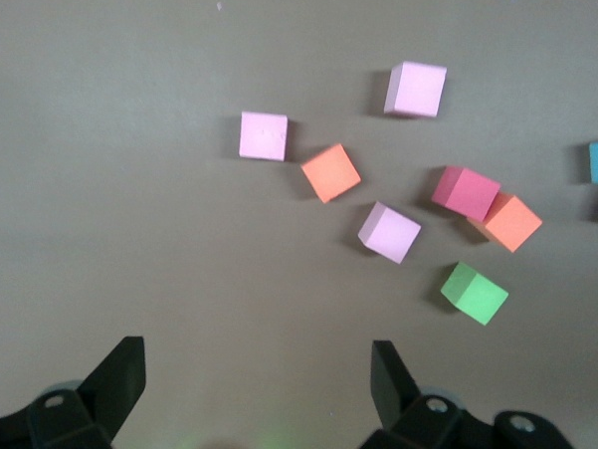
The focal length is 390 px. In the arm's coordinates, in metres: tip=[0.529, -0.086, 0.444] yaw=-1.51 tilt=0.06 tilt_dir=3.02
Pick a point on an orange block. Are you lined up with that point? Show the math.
Orange block: at (331, 174)
Going straight down, the gripper lands at: (279, 212)
Gap right in the image ≈ 0.076 m
Gap up in the image ≈ 0.061 m
Image right, in the arm's axes = (cos(yaw), sin(yaw)) = (cos(-1.51), sin(-1.51)) = (0.061, -0.998)
Image up, in the arm's axes = (-sin(yaw), cos(yaw)) = (0.998, 0.061)
Move = gap right × image right + gap up × image up = 0.076 × (0.061, -0.998) + 0.061 × (0.998, 0.061) = (0.066, -0.072) m
Goal = tip + move = (0.529, -0.086) + (0.066, -0.072) = (0.595, -0.158) m
Distance to move = √(0.066² + (-0.072)²) = 0.098 m
Lined up (within 0.02 m)? 0.098 ≥ 0.02, so no
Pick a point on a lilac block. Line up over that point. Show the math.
Lilac block: at (263, 130)
Going straight down, the gripper lands at: (279, 212)
Gap right in the image ≈ -0.019 m
Gap up in the image ≈ 0.122 m
Image right, in the arm's axes = (cos(yaw), sin(yaw)) = (cos(-1.51), sin(-1.51)) = (0.061, -0.998)
Image up, in the arm's axes = (-sin(yaw), cos(yaw)) = (0.998, 0.061)
Move = gap right × image right + gap up × image up = -0.019 × (0.061, -0.998) + 0.122 × (0.998, 0.061) = (0.121, 0.026) m
Goal = tip + move = (0.529, -0.086) + (0.121, 0.026) = (0.650, -0.060) m
Distance to move = √(0.121² + 0.026²) = 0.124 m
Lined up before moving (within 0.02 m)? 0.124 ≥ 0.02, so no
